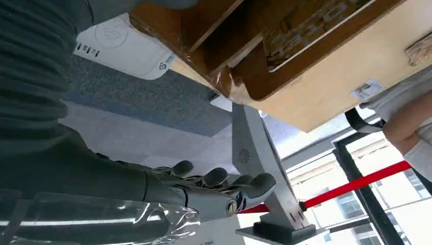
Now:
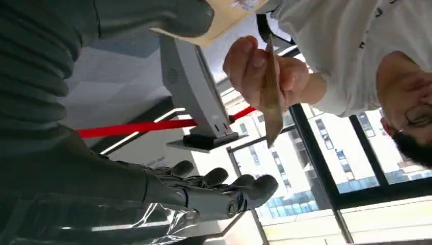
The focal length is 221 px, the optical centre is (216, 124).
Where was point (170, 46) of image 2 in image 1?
[242, 127]
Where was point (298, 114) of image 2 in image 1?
[372, 204]
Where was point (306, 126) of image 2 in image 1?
[385, 221]
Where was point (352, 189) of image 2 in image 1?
out of view
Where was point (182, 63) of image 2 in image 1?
[254, 143]
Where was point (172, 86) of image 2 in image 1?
[242, 166]
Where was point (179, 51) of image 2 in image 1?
[250, 132]
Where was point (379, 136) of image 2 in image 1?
out of view
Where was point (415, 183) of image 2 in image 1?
out of view
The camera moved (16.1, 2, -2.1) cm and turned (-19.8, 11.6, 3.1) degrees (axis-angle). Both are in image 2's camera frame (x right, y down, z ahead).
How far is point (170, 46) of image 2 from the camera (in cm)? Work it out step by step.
Match in image 1: (242, 127)
Lens distortion: small
Corrected for the turn = (242, 127) rotated by (19.8, -11.6, -3.1) degrees = (195, 47)
Shift in x = 195 - 170 = 25 px
Pixels from centre = 195 - 216 = -21 px
Depth = (focal length × move right - pixels from centre × move ahead) / shift = (221 × 16.1 - (-21) × (-2.1)) / 25 = (3558.1 - 44.1) / 25 = 3514 / 25 = 140.6 cm
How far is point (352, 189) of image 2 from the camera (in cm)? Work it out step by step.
Match in image 1: out of view, so can't triangulate
Depth by eye ≈ 299.9 cm
